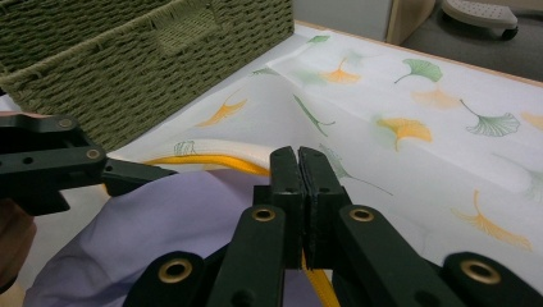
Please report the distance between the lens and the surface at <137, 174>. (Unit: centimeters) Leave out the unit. 12.6
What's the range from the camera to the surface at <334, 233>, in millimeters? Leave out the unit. 79
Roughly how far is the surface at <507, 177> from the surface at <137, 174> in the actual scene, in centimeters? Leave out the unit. 29.1
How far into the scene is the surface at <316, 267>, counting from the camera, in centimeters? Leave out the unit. 8.0
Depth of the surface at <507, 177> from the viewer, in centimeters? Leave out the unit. 24.1
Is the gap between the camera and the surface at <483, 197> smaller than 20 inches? Yes
